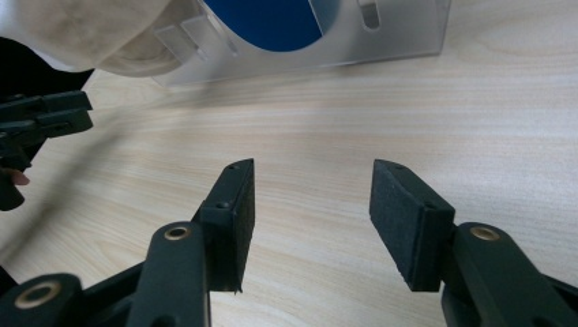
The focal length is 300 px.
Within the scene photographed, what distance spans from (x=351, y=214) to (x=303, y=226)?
2.9cm

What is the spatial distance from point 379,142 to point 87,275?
261 millimetres

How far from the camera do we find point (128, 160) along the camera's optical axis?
31.1 cm

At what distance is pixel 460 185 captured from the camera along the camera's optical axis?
0.461ft

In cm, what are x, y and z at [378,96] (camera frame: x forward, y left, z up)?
(19.0, -5.8, 4.3)

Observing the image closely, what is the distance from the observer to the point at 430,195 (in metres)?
0.07

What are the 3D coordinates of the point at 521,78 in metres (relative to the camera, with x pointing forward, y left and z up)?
(0.150, -0.119, 0.043)

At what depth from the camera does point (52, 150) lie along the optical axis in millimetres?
439

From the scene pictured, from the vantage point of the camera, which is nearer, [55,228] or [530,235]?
[530,235]

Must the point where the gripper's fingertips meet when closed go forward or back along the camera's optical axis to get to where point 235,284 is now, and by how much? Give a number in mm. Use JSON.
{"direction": "back", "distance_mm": 36}

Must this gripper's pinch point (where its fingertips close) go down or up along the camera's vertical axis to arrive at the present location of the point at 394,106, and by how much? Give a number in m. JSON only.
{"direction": "up", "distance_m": 0.041}

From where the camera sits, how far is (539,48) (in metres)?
0.15

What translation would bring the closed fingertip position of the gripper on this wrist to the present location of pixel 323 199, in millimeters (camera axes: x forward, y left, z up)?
(61, -12, -15)

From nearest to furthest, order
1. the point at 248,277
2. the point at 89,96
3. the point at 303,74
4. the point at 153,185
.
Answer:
the point at 248,277 < the point at 303,74 < the point at 153,185 < the point at 89,96

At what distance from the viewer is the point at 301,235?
0.17 meters

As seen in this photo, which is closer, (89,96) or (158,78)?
(158,78)

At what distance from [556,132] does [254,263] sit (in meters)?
0.16

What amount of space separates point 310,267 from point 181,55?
219 millimetres

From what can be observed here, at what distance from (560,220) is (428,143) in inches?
2.46

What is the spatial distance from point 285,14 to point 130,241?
0.700 ft

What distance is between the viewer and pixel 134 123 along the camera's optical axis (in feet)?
1.14

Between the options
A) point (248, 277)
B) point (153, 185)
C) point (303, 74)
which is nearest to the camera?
point (248, 277)

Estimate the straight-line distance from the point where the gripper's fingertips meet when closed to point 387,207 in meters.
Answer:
0.03

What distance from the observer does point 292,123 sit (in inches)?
8.53

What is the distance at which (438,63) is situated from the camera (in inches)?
7.04

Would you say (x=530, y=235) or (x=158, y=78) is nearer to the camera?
(x=530, y=235)

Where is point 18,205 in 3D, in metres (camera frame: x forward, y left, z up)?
(0.340, 0.312, -0.048)
